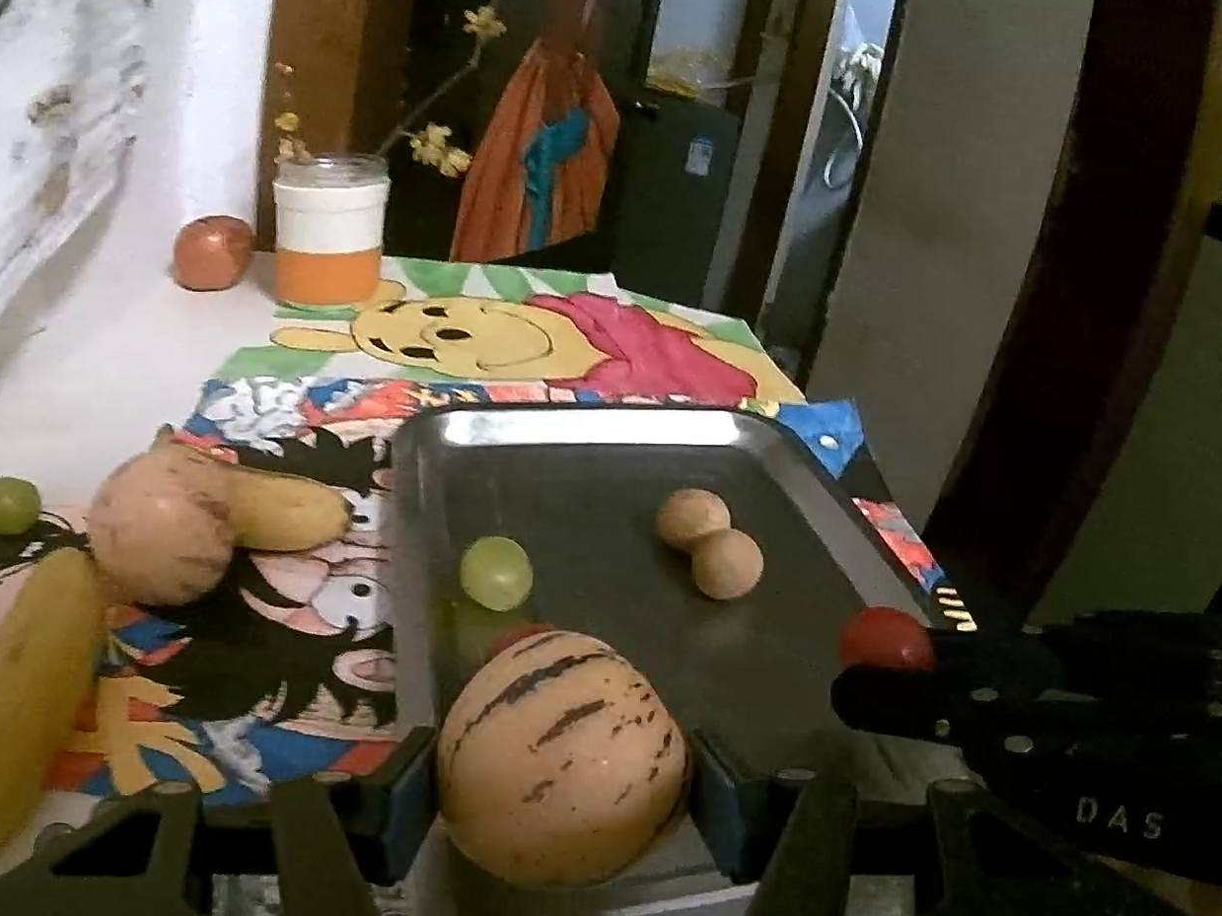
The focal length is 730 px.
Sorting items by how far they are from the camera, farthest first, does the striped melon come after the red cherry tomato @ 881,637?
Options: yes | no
yes
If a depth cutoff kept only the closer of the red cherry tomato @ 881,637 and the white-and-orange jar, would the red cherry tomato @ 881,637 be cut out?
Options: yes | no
no
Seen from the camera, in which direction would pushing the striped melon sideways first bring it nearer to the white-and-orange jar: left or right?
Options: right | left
left
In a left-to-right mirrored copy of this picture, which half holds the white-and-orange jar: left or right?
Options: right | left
right
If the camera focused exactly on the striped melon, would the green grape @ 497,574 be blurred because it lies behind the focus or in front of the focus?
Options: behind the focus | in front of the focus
behind the focus
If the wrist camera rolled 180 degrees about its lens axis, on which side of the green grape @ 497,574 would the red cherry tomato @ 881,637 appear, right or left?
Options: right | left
left
